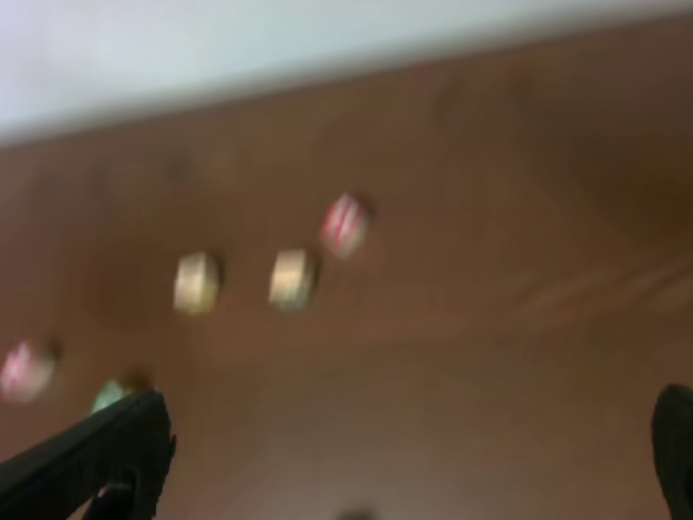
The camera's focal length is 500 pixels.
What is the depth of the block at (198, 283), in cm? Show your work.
Physical size ≈ 4.3 cm
Edges: (175, 283), (219, 283)
Size in pixels = 219 - 175 = 44 px
Depth = focal length · physical size / size in pixels = 500 · 4.3 / 44 = 48.9 cm
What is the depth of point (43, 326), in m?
0.55
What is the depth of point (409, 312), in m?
0.48
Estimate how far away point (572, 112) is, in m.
0.53
